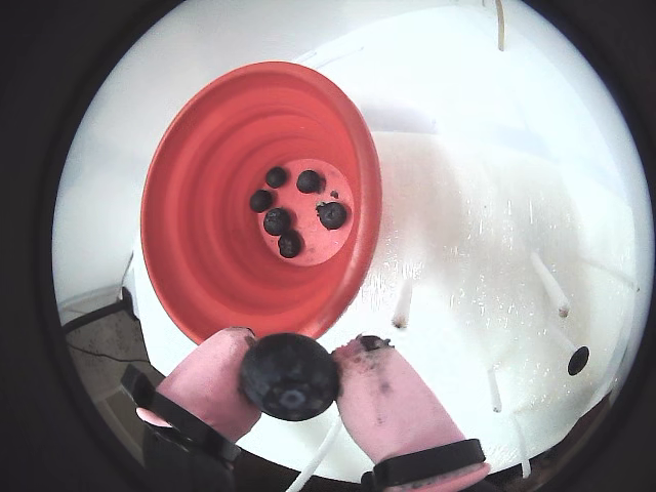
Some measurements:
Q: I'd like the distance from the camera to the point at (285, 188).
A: approx. 9.1 inches
